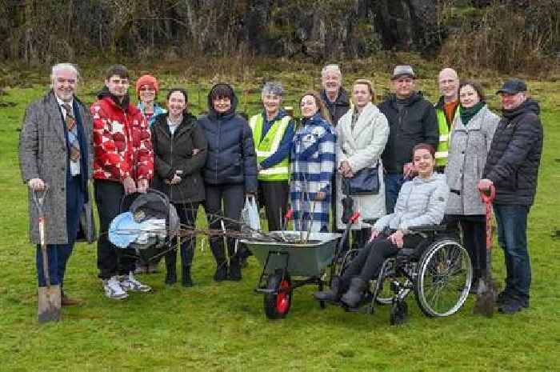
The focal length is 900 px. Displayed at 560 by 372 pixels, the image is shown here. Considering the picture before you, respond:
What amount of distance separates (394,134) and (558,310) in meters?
1.88

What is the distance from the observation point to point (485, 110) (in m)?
6.81

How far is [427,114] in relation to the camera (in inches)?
283

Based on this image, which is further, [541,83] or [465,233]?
[541,83]

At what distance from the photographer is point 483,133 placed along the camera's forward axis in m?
6.80

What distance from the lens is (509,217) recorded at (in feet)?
21.1

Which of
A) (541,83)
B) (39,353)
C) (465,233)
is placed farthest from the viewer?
(541,83)

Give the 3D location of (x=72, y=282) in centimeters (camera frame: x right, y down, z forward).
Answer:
(-177, 82, 764)

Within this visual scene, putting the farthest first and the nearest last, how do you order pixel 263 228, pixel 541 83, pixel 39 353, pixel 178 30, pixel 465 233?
pixel 178 30 > pixel 541 83 > pixel 263 228 > pixel 465 233 > pixel 39 353

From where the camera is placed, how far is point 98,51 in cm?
2467

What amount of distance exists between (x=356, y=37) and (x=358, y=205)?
62.0 feet

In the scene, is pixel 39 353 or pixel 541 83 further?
pixel 541 83

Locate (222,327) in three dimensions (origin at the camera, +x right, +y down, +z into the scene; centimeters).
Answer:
(-40, 98, 622)

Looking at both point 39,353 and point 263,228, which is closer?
point 39,353

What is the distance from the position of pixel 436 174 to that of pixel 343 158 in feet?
2.91

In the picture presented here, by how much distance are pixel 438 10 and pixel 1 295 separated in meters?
21.4

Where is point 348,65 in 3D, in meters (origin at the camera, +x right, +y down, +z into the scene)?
(1.82, -3.22, 23.94)

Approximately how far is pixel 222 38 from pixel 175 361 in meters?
20.1

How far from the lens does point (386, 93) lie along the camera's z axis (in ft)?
62.8

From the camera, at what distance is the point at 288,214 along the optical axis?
678 cm

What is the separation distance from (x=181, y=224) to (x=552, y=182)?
8514 millimetres

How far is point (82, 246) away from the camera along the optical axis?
9.23 m

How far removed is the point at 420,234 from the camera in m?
6.27
